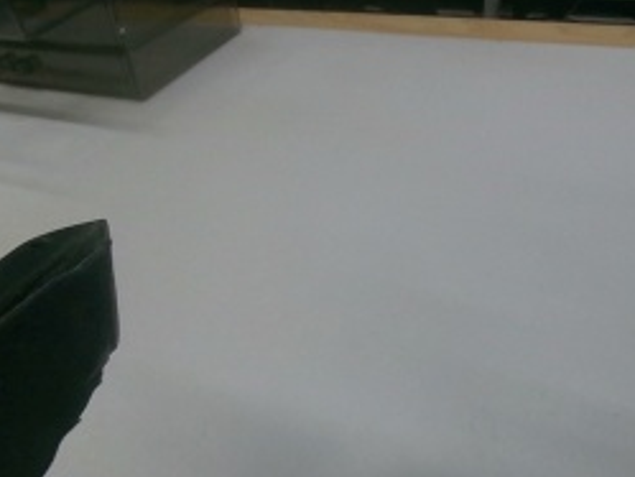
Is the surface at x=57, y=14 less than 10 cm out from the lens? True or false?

False

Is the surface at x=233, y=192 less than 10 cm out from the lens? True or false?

False

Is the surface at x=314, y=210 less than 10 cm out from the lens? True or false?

False

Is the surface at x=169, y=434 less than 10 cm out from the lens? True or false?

False

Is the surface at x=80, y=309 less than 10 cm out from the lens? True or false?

True

